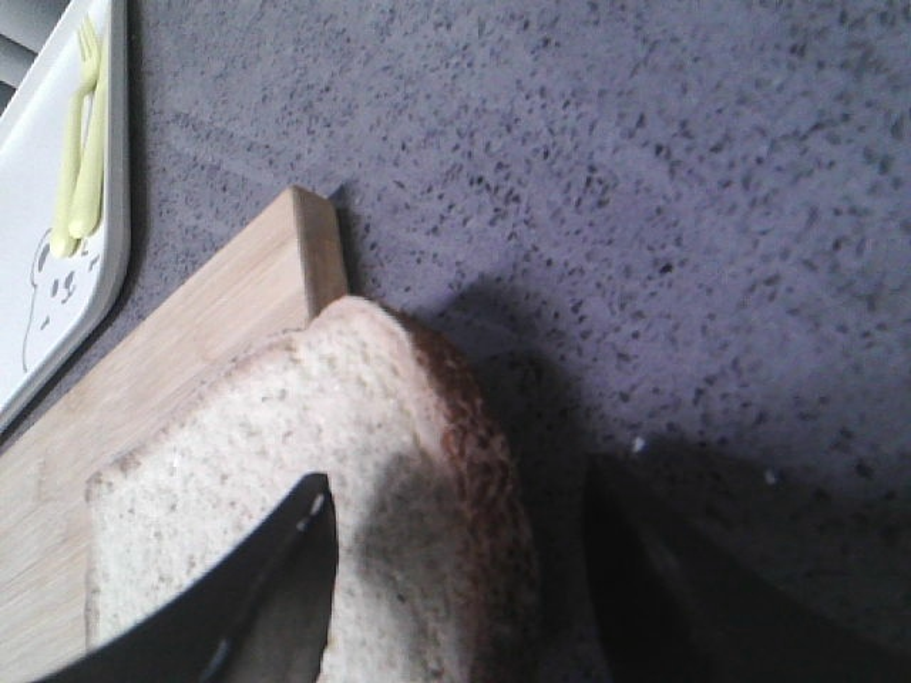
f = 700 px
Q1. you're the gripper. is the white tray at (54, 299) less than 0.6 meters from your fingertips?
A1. Yes.

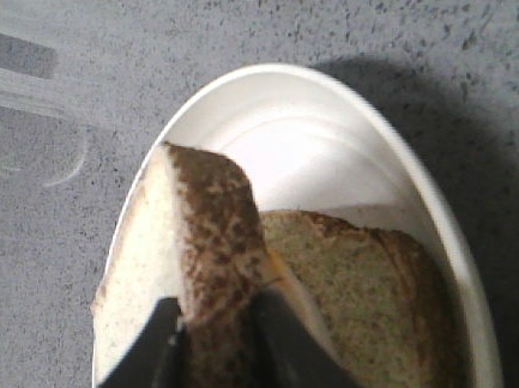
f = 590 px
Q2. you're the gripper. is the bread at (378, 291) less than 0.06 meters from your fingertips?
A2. Yes.

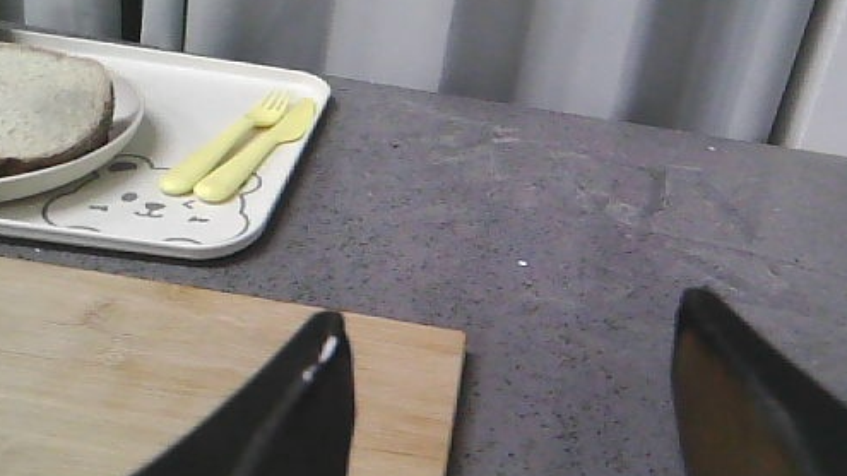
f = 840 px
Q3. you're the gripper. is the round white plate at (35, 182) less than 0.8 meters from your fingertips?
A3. Yes.

